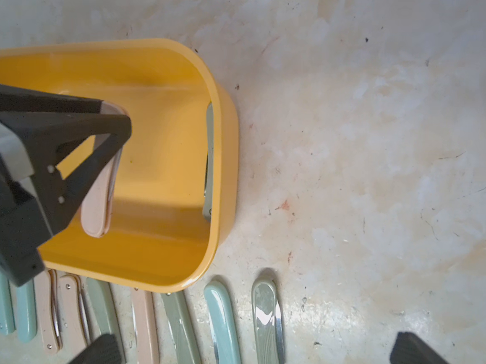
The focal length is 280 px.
How far ahead along the tool axis is the glossy yellow plastic storage box at pixel x=156, y=251 from the TCP? 5.0 inches
From the wrist camera, does the glossy yellow plastic storage box at pixel x=156, y=251 show up left or right of the gripper? left
